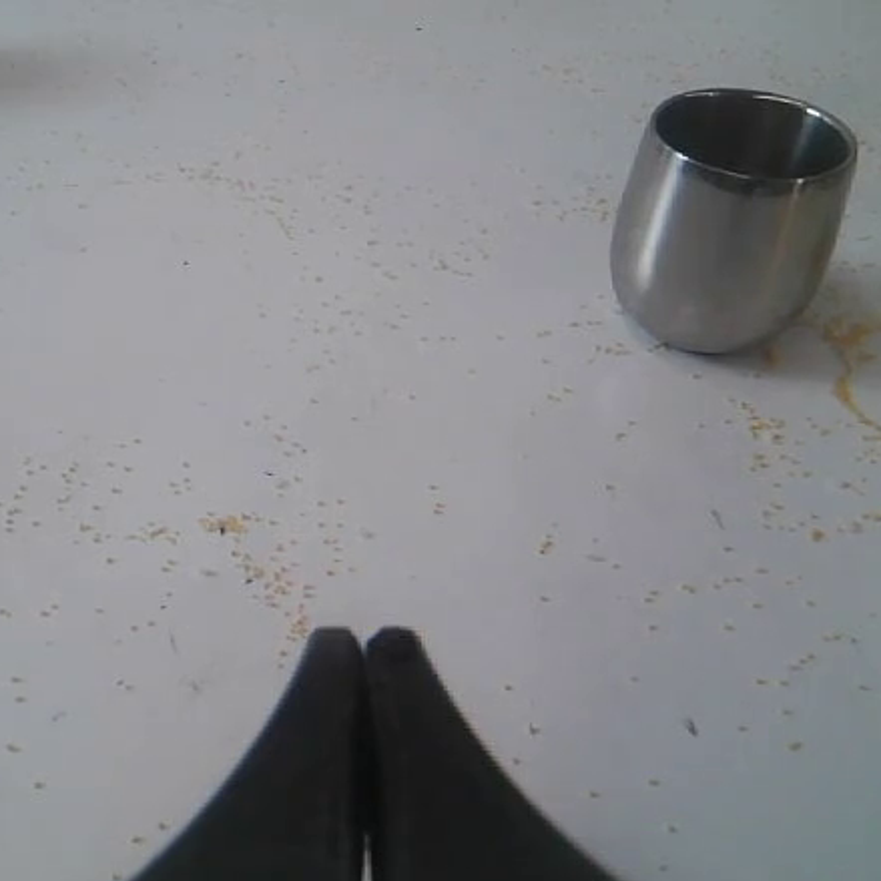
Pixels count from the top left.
Width across the cup, please. Answer: 7.3 cm
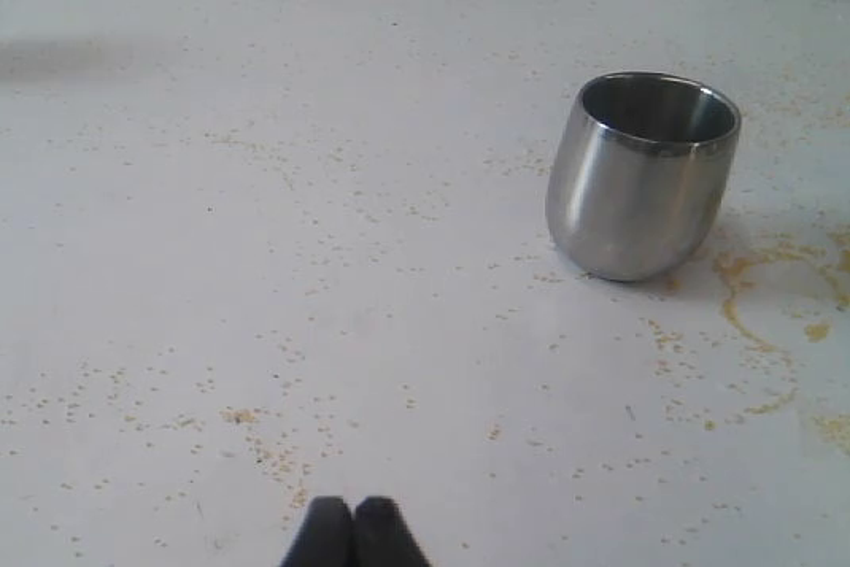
Width across the small steel cup, please. Answer: 7.1 cm
